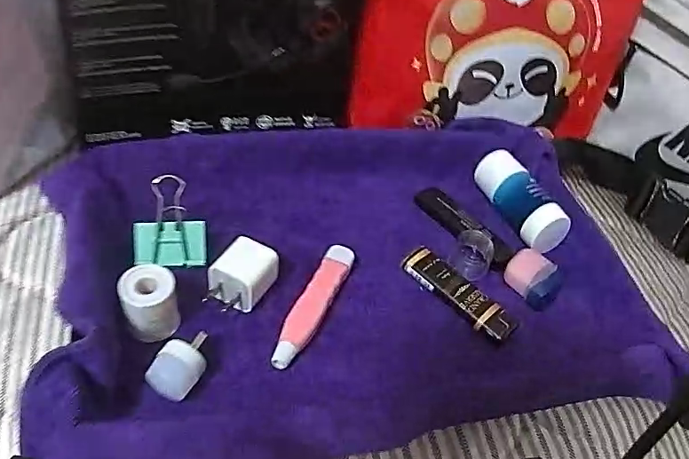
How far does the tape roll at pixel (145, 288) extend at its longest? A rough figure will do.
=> 4 centimeters
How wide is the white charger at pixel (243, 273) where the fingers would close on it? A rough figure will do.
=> 3 centimeters
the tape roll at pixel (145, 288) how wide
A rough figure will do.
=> 3 centimeters
